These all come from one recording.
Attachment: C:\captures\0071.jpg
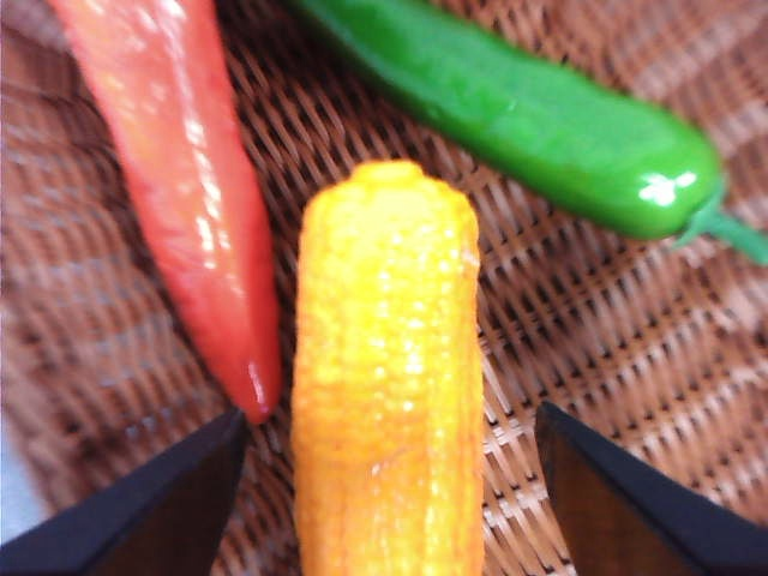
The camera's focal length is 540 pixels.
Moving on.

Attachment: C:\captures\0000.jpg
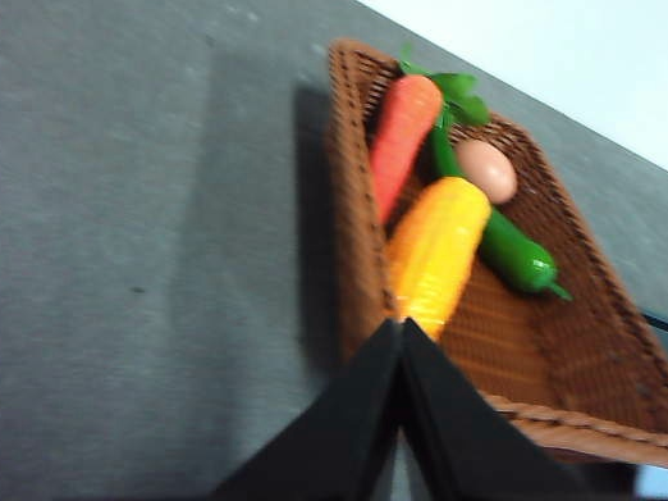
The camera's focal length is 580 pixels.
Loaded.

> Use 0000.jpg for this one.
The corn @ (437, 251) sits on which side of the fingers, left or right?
right
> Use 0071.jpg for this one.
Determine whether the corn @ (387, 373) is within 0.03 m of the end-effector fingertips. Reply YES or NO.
YES
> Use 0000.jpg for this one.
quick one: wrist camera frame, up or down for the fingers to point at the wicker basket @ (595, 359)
down
